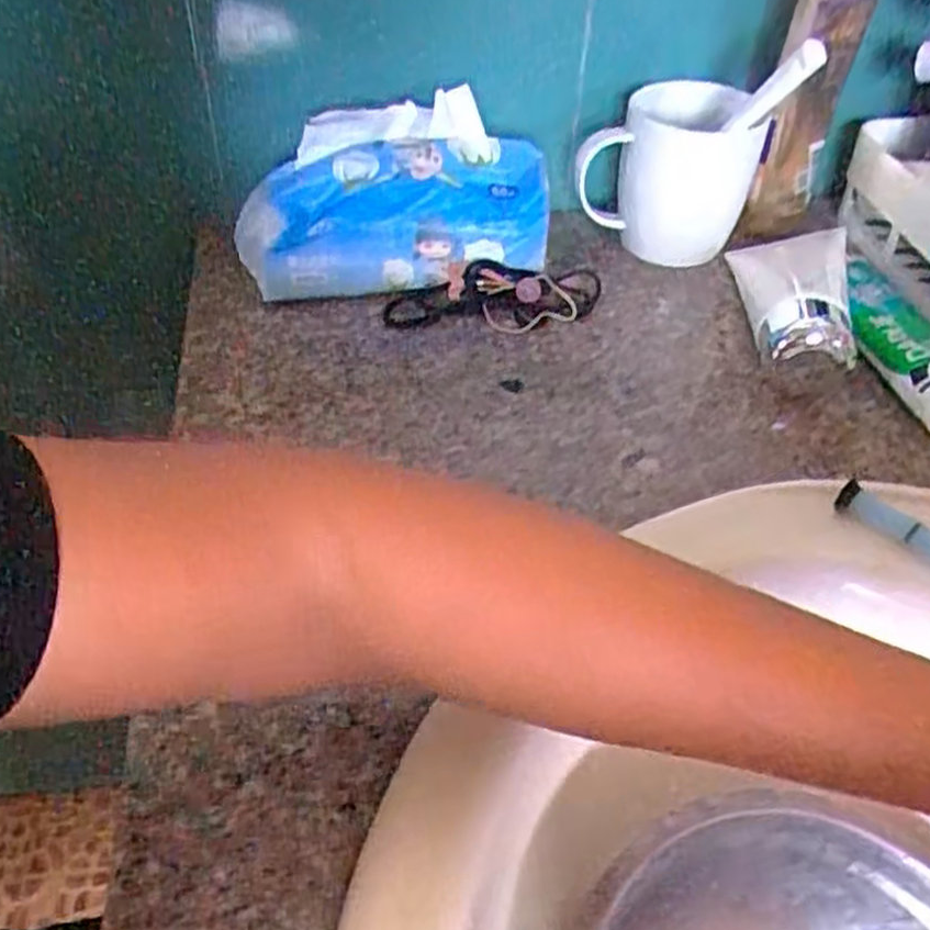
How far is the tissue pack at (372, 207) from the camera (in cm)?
56.9
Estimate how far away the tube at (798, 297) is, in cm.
54.0
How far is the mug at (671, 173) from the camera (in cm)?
59.8
